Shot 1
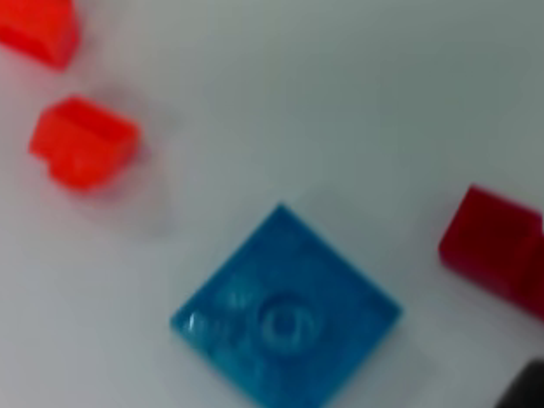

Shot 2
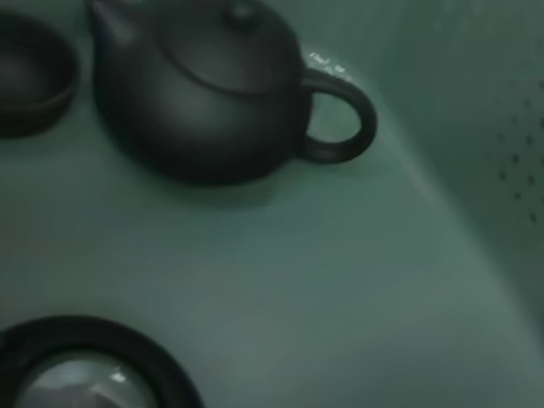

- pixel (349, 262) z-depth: 39 cm
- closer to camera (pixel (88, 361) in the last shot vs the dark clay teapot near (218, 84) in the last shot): pixel (88, 361) in the last shot
